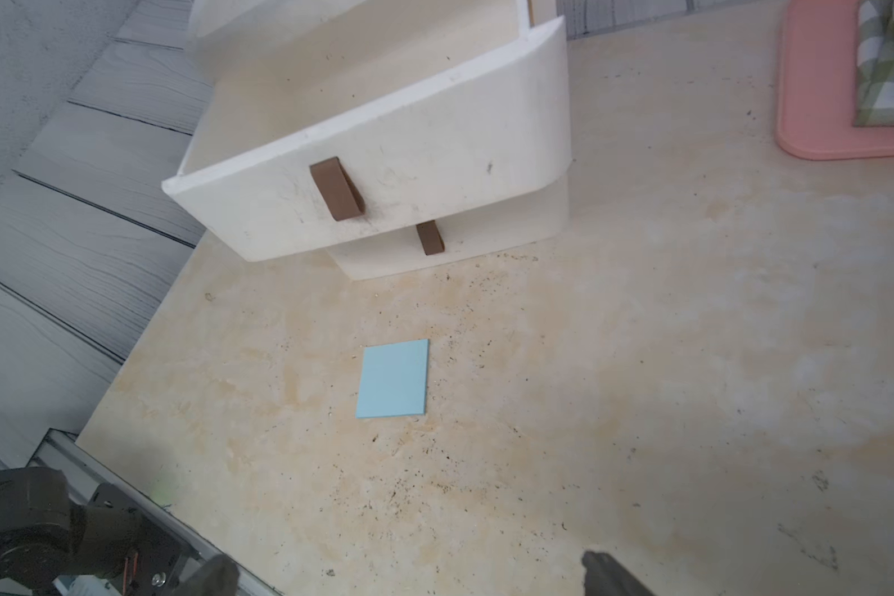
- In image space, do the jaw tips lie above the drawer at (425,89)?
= no
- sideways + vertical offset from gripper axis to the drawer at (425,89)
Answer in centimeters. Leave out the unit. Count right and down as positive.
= (0.5, -10.9)
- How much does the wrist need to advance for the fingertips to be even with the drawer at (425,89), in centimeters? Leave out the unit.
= 16.0
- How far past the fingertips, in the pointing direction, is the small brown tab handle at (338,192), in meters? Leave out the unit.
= 0.188
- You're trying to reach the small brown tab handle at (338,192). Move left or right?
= left
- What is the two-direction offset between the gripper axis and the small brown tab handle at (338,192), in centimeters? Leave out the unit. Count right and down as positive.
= (-4.8, -6.0)
